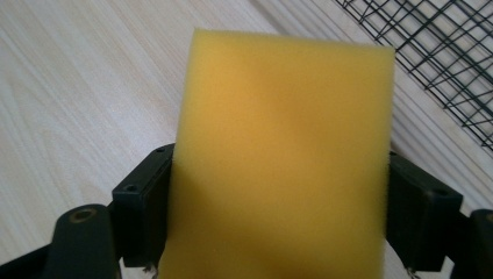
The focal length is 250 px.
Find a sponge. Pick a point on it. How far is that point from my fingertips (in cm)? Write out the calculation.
Where the fingertips would meet: at (266, 154), depth ≈ 11.2 cm
Sponge: at (278, 157), depth ≈ 7.1 cm
Forward = object depth - fingertip depth = 7.1 - 11.2 = -4.1 cm
Right of the fingertips ≈ 0.0 cm
Down from the fingertips ≈ -0.1 cm
Distance = √(forward² + right² + down²) = √((-4.1)² + 0.0² + (-0.1)²) = 4.1 cm
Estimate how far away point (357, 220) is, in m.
0.070
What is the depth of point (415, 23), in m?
0.146
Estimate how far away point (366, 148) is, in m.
0.071
